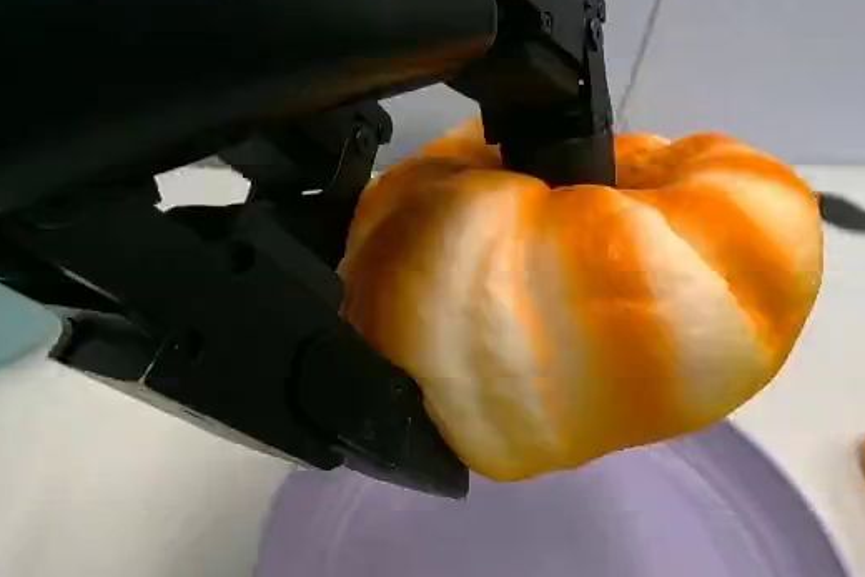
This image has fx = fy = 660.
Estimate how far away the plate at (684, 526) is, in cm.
23.8
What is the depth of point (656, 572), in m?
0.24
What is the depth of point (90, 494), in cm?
23.1
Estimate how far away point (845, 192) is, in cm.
54.8
